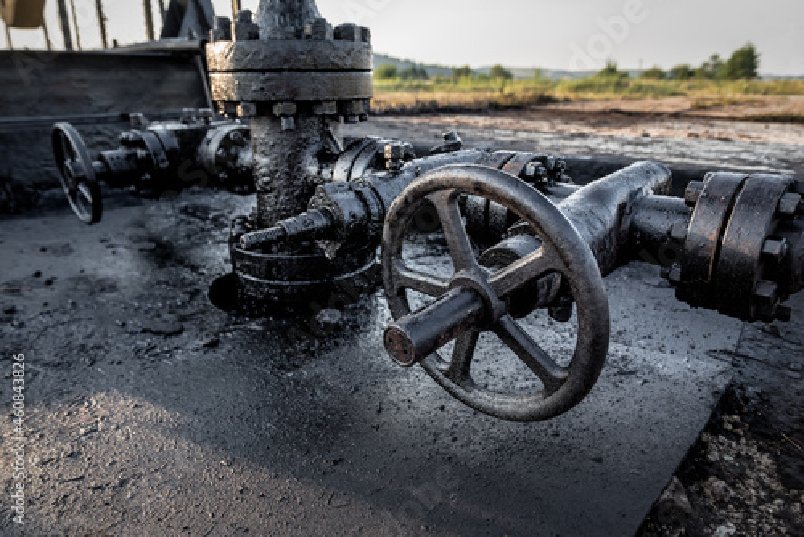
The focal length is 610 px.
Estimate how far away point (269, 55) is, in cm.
138.1
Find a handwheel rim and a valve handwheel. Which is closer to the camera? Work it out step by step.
Handwheel rim: pixel (573, 269), depth: about 72.5 cm
Valve handwheel: pixel (489, 295), depth: about 81.6 cm
Depths: 72.5 < 81.6
Answer: handwheel rim
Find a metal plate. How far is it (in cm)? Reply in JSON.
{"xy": [290, 55], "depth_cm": 138.3}
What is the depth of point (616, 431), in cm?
107.1
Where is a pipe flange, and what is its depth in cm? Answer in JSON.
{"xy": [706, 238], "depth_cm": 87.9}
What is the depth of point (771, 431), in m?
1.079
